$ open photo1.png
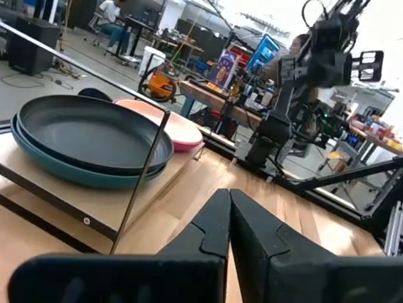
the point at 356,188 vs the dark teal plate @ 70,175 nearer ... the dark teal plate @ 70,175
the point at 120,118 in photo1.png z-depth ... 0.44 m
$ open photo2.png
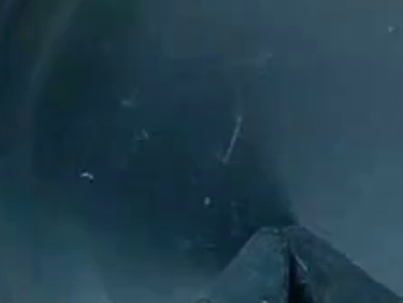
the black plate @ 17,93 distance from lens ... 0.11 m
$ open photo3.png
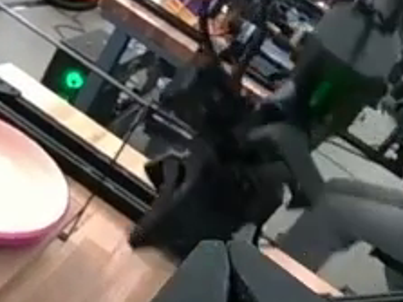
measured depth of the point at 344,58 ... 0.41 m
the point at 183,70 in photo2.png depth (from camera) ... 0.11 m
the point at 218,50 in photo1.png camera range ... 4.57 m
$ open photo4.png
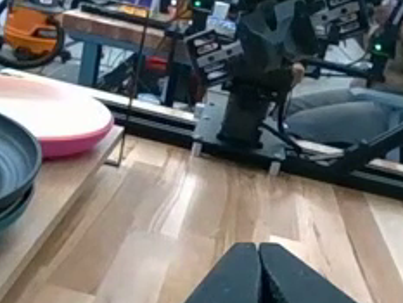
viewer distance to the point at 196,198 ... 0.62 m
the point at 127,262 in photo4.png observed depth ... 0.47 m
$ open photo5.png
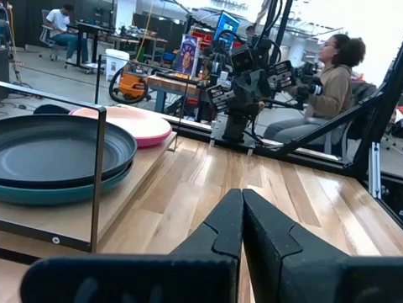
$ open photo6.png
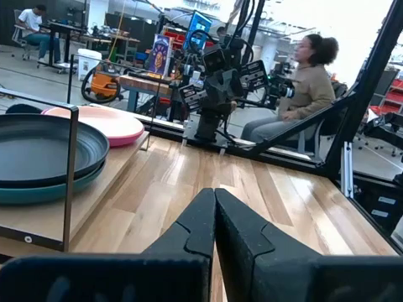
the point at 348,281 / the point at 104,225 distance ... 0.38 m
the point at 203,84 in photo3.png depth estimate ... 0.43 m
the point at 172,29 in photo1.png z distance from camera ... 4.68 m
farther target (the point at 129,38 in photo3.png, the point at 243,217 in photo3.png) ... the point at 129,38 in photo3.png
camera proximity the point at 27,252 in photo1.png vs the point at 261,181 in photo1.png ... the point at 27,252 in photo1.png
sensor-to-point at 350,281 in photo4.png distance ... 0.52 m
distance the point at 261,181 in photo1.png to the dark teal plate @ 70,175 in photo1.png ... 0.53 m
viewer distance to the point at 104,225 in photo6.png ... 0.37 m
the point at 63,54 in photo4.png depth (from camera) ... 4.44 m
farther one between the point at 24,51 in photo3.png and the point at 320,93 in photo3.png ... the point at 24,51 in photo3.png
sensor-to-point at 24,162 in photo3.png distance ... 0.58 m
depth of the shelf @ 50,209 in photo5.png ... 0.30 m
